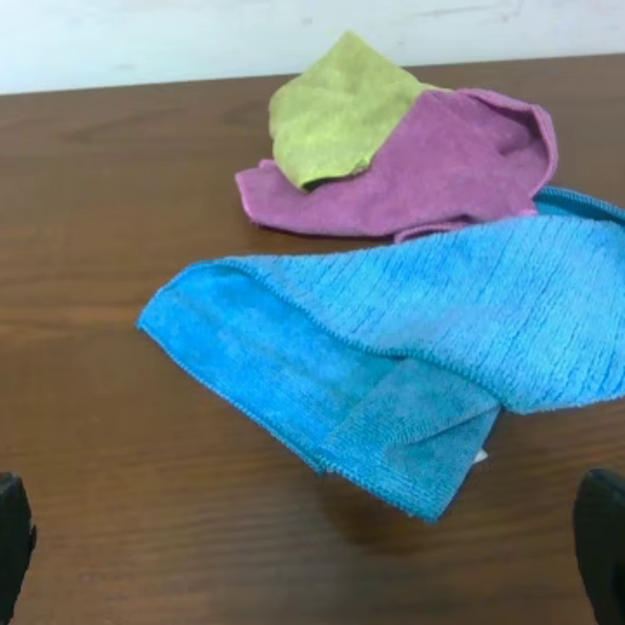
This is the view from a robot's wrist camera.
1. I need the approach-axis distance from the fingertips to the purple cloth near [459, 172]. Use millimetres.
~270 millimeters
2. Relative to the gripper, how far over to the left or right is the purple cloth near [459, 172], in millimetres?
97 millimeters to the right
